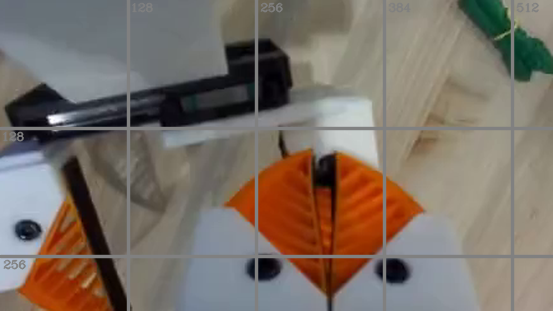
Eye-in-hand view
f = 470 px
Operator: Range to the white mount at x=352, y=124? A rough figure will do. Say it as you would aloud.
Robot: twenty centimetres
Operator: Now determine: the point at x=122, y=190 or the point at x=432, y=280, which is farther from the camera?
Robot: the point at x=122, y=190
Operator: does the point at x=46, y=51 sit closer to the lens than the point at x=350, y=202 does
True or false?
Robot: true
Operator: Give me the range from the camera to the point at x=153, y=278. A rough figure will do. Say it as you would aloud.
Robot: forty-one centimetres
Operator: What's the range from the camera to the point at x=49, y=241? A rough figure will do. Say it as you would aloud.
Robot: twenty-one centimetres
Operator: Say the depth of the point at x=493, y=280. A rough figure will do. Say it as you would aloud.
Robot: forty-five centimetres
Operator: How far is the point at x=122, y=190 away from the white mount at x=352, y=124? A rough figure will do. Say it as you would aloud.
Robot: twenty-five centimetres
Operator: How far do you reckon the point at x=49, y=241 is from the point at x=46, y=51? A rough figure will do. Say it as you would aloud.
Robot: eleven centimetres
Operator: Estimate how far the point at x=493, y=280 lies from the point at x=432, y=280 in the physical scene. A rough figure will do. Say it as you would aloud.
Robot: thirty-seven centimetres
